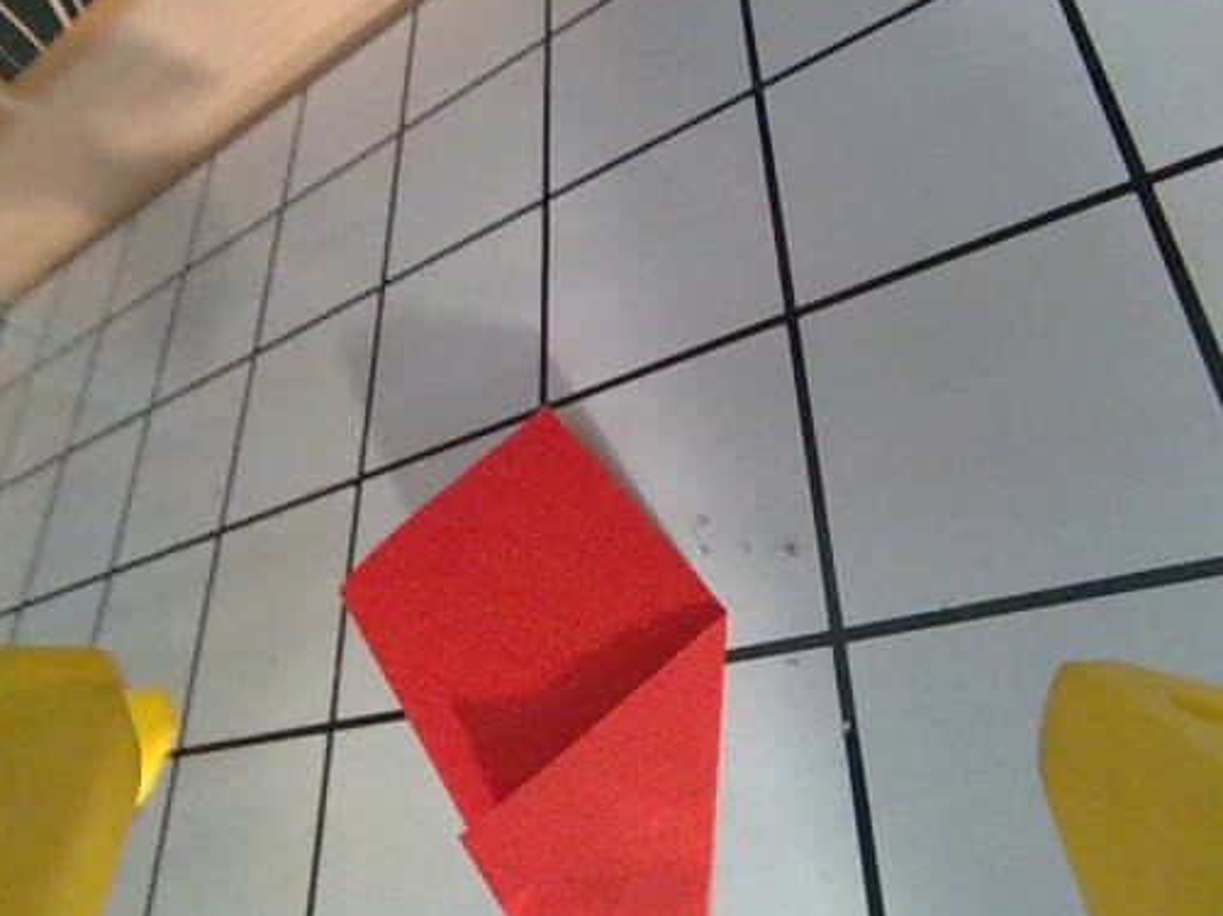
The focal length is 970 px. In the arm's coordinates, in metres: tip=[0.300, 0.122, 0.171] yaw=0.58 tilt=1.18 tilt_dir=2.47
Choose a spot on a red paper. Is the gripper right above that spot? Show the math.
Red paper: pixel (546, 639)
Going straight down, the gripper lands at: (1061, 881)
Error right in the picture ≈ -0.131 m
Error up in the picture ≈ 0.080 m
Picture right, in the arm's axes = (cos(yaw), sin(yaw)) = (cos(0.58), sin(0.58)) = (0.836, 0.548)
Picture up, in the arm's axes = (-sin(yaw), cos(yaw)) = (-0.548, 0.836)
Move = error right * picture right + error up * picture up = -0.131 * (0.836, 0.548) + 0.080 * (-0.548, 0.836) = (-0.153, -0.005) m
Goal = tip + move = (0.300, 0.122) + (-0.153, -0.005) = (0.147, 0.117) m
Length of the move = sqrt((-0.153)^2 + (-0.005)^2) = 0.153 m
Lined up (within 0.02 m)? 0.153 >= 0.02, so no
